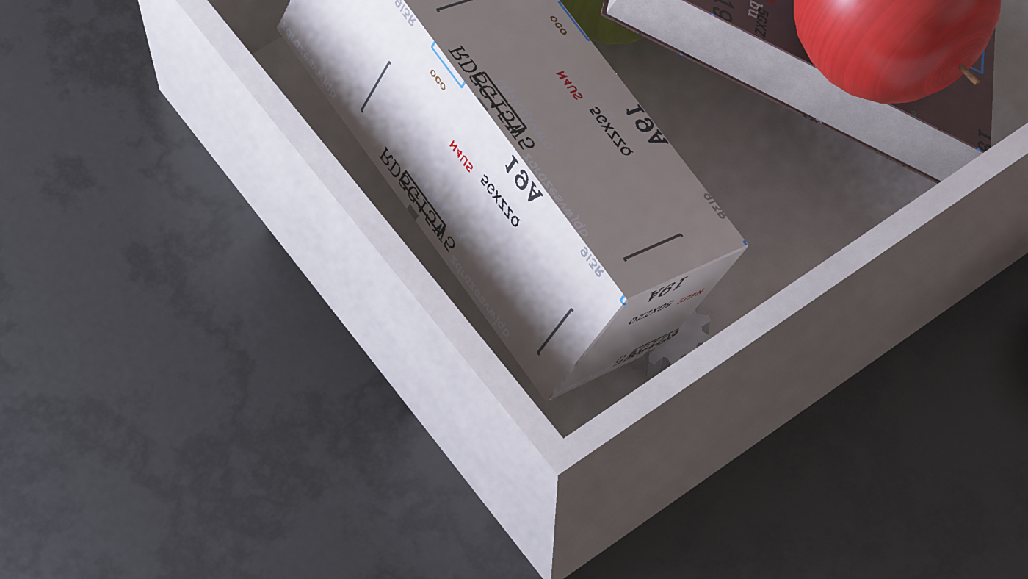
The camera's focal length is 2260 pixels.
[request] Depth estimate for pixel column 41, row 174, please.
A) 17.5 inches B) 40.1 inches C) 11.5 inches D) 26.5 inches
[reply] B)
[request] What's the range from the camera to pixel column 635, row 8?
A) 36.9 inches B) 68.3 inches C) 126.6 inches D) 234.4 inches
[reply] A)
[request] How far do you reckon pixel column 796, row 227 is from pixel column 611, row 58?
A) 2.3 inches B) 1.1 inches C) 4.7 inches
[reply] C)
